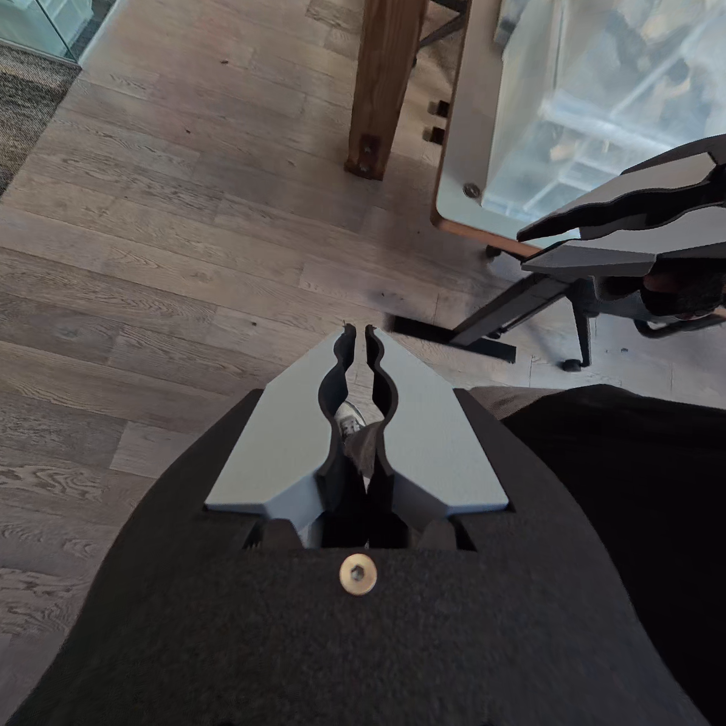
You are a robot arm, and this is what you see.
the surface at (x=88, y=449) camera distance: 1.04 meters
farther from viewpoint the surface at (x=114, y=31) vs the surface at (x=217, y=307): The surface at (x=114, y=31)
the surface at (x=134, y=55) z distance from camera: 1.39 meters
